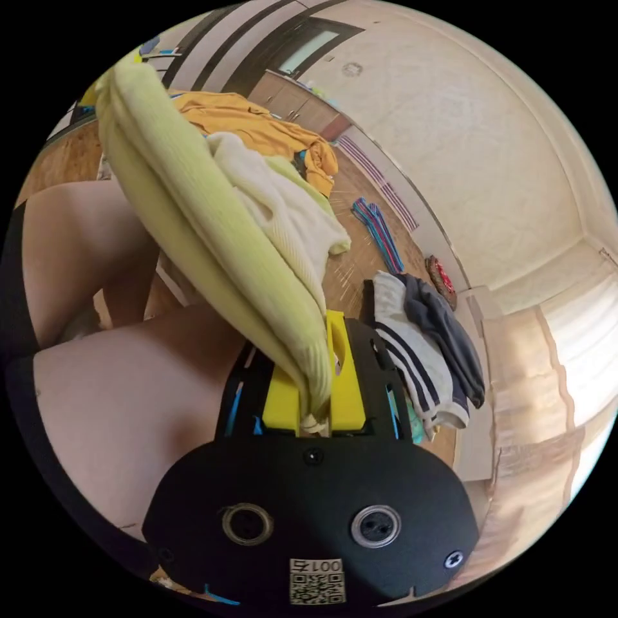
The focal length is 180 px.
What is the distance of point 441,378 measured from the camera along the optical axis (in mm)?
224

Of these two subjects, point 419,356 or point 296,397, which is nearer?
point 296,397

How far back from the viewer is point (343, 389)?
70 millimetres

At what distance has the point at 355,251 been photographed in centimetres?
51.4

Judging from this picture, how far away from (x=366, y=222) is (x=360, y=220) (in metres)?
0.028

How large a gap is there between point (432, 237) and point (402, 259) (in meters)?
1.158

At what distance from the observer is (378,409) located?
62 millimetres

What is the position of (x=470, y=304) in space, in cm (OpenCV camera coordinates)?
(174.4, -11.0, 150.5)

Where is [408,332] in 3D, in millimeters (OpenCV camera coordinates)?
(152, 28, 256)

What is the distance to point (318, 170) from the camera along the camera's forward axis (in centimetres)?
48.6

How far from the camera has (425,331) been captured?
0.816 ft

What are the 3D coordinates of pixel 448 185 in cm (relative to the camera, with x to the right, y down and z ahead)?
(137.4, -128.1, 120.5)

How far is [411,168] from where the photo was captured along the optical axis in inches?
50.45

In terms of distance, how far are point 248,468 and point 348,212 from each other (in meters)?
0.748

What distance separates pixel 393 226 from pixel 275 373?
1451 mm

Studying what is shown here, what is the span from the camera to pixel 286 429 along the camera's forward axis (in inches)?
2.29

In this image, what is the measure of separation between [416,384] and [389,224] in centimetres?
124.7

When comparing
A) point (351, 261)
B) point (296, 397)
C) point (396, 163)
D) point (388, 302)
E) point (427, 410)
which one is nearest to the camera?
point (296, 397)

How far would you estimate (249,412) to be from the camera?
0.061 m

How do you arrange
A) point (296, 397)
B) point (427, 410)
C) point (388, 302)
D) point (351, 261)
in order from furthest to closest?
point (351, 261) → point (388, 302) → point (427, 410) → point (296, 397)

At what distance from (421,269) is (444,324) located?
1414 millimetres

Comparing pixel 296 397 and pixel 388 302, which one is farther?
pixel 388 302

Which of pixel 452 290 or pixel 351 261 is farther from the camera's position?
pixel 452 290
